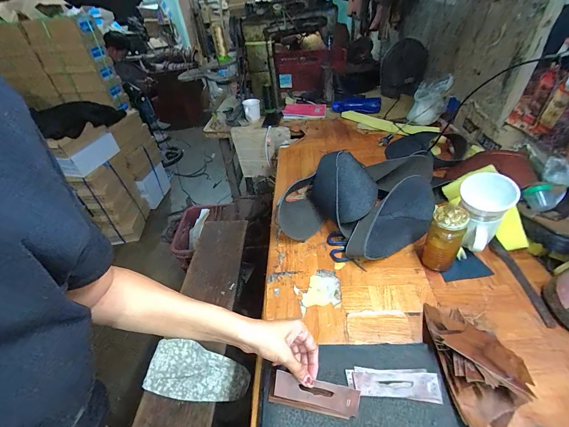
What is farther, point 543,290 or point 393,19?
point 393,19

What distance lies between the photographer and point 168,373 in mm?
735

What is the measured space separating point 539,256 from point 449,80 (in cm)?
74.6

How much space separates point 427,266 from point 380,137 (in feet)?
2.018

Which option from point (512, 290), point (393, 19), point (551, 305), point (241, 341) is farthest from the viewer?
point (393, 19)

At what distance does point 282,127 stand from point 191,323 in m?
1.034

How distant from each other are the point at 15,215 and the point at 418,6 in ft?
6.455

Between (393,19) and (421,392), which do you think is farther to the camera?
(393,19)

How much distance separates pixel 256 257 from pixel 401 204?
773 mm

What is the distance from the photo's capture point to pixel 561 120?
0.666m

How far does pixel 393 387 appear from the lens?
41.0cm

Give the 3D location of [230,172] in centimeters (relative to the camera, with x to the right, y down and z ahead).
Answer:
(-31.5, -23.9, 156.8)

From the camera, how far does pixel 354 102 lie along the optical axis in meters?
1.242

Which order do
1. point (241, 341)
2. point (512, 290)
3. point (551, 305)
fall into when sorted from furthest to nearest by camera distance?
point (512, 290)
point (551, 305)
point (241, 341)

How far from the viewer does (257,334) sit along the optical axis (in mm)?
385

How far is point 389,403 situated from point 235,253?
766mm

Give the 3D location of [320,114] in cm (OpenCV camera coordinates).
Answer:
(16.9, -47.3, 128.8)

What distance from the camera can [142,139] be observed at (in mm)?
2018

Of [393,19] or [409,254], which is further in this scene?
[393,19]

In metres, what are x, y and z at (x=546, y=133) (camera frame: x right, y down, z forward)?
(0.675, -0.206, 0.698)

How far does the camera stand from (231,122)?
4.391ft

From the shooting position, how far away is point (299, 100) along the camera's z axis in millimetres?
1482

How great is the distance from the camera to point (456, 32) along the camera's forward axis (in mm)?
1131
